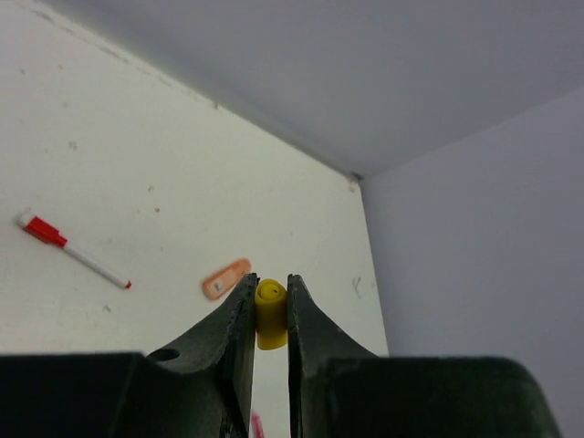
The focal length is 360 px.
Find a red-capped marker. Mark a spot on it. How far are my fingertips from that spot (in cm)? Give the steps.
Where the fingertips would meet: pixel (277, 280), depth: about 14.8 cm
Red-capped marker: pixel (31, 223), depth: about 30.4 cm
Forward = object depth - fingertip depth = 30.4 - 14.8 = 15.6 cm
Right of the fingertips: about -22.2 cm
Down from the fingertips: about -2.3 cm
Distance = sqrt(forward^2 + right^2 + down^2) = sqrt(15.6^2 + (-22.2)^2 + (-2.3)^2) = 27.2 cm
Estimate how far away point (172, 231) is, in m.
0.425
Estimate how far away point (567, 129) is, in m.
0.675
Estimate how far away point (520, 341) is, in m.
0.648
